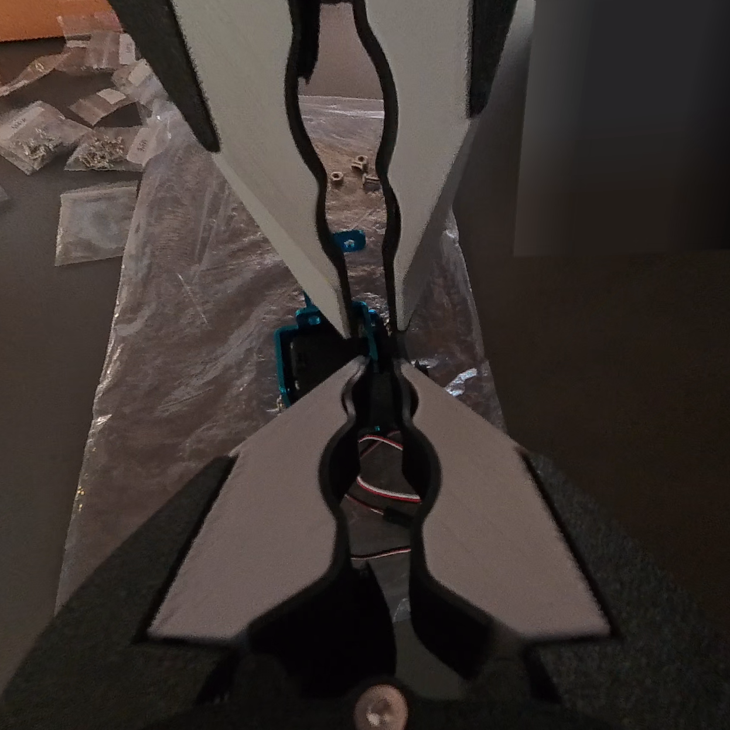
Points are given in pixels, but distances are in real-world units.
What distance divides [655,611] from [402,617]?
0.382ft

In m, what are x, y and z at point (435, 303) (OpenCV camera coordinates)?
(0.036, -0.029, 0.234)

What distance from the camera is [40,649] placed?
60mm

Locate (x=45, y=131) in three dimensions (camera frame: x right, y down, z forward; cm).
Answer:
(-19.0, -13.8, 30.9)

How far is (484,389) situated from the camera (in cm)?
20.7

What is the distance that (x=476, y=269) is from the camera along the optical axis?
0.805 ft

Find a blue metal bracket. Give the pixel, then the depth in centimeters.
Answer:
(285, 359), 16.6 centimeters

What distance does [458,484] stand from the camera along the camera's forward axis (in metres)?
0.085

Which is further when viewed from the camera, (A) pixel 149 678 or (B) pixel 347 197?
(B) pixel 347 197

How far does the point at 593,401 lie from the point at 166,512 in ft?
0.597

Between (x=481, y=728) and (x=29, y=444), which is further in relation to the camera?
(x=29, y=444)

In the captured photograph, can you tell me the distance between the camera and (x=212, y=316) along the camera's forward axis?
0.772 ft

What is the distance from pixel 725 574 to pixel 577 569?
0.478 feet

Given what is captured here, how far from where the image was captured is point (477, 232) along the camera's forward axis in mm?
260

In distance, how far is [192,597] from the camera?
66 mm

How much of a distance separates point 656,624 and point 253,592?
0.185ft

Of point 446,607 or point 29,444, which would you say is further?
point 29,444

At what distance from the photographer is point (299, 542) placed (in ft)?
0.245

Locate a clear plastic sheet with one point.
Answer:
(203, 308)
